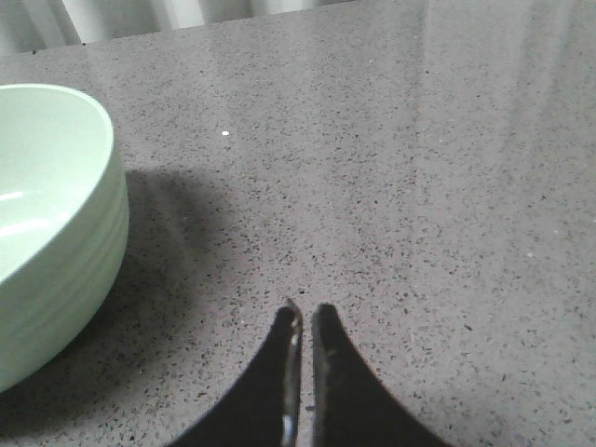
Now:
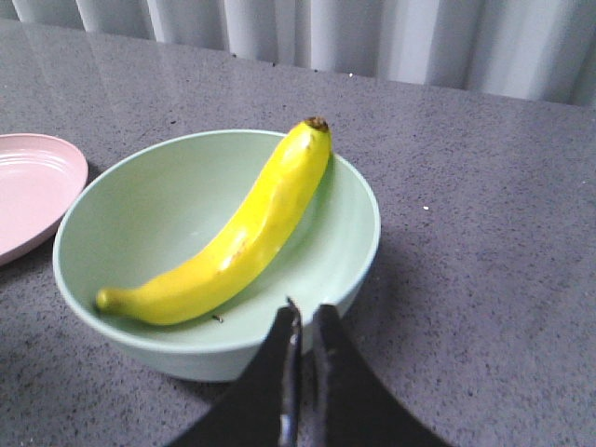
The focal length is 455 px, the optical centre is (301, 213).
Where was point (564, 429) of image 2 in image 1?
[397, 281]
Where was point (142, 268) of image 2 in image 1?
out of view
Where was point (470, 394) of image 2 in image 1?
[300, 288]
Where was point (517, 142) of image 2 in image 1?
[303, 47]
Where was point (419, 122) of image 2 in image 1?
[204, 58]
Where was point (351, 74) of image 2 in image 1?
[124, 37]
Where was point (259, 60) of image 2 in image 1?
[18, 53]
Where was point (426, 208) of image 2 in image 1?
[225, 133]
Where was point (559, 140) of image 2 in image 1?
[340, 33]
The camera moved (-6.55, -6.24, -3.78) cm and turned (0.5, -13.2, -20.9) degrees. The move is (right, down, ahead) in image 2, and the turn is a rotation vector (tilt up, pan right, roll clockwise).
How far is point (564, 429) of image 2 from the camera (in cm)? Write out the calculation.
Same point in image 1: (397, 281)
Lens distortion: small
With the camera's turn undone = (397, 281) rotated by (-0.5, 13.2, 20.9) degrees = (477, 342)
Disparity in x = 477 − 564 = -87 px
Pixels from centre = 477 − 301 = 176 px
Depth = (focal length × move right − pixels from centre × move ahead) / disparity = (455 × (-6.55) − 176 × (-3.78)) / (-87) = (-2980.25 − (-665.28)) / (-87) = -2314.97 / (-87) = 26.6 cm
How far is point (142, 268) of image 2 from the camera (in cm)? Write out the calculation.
Same point in image 1: out of view, so can't triangulate
Depth ≈ 33.1 cm
